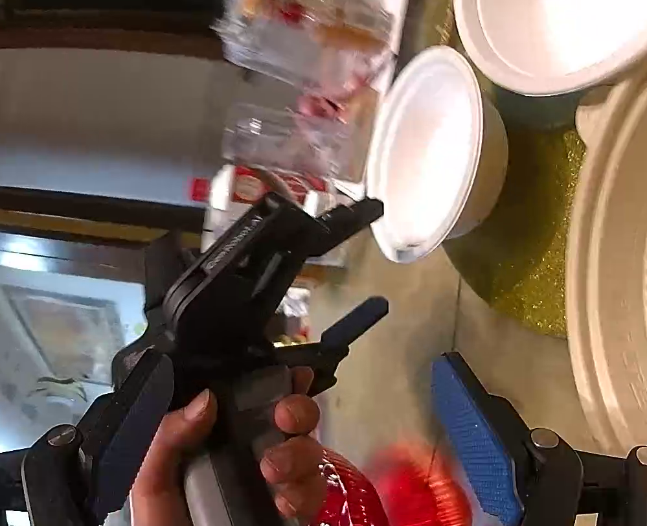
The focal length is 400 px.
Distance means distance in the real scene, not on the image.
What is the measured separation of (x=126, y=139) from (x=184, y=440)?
1.82 meters

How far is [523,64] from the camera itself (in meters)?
0.13

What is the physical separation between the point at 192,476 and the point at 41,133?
198.1 centimetres

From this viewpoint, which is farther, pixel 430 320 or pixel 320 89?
pixel 320 89

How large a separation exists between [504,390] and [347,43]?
0.37m

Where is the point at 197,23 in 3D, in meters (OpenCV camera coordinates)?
(-0.504, -0.985, 1.372)

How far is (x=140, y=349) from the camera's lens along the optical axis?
0.17 metres

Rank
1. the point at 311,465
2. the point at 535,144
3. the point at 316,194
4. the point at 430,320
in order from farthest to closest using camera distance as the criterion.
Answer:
the point at 316,194 > the point at 430,320 > the point at 535,144 > the point at 311,465

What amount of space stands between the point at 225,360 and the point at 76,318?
3.06 m

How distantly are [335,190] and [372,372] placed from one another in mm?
217

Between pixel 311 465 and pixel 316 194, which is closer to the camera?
pixel 311 465

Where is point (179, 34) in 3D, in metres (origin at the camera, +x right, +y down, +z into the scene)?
(-0.565, -0.911, 1.331)

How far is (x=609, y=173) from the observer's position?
100 millimetres

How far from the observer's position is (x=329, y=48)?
411 millimetres

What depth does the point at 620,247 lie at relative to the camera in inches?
4.13

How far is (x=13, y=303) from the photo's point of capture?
2.38m

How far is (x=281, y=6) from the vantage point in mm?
365

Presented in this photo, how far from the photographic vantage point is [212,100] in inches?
61.61

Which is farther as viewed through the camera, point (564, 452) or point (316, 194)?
point (316, 194)

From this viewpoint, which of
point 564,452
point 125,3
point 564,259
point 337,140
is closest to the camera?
point 564,452

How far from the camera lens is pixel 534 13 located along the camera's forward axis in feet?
0.50

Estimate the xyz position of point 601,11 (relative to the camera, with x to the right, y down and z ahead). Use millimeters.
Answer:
(138, -121, 130)

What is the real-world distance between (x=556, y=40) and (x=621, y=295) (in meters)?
0.12
